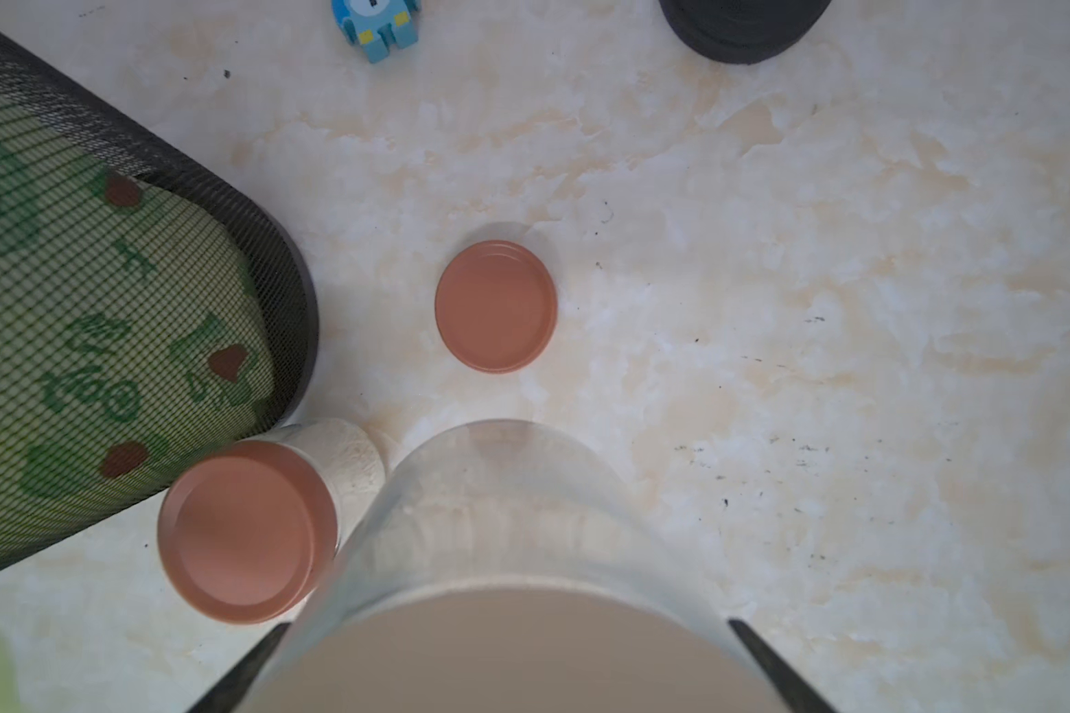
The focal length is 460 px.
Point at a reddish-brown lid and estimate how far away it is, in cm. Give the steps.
Pixel: (245, 524)
Opposite edges: (166, 574), (329, 493)
Span in the image = √((329 − 166)² + (574 − 493)²) = 182 px
Actual span ≈ 8.5 cm
Distance = focal length × actual span / span in the image = 460 × 8.5 / 182 = 21.5 cm
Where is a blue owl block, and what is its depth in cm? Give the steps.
Pixel: (387, 29)
Opposite edges: (344, 31), (416, 31)
Span in the image = 416 − 344 = 72 px
Actual span ≈ 4.8 cm
Distance = focal length × actual span / span in the image = 460 × 4.8 / 72 = 30.7 cm
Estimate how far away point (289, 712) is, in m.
0.065
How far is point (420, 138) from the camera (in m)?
0.312
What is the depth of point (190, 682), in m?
0.355
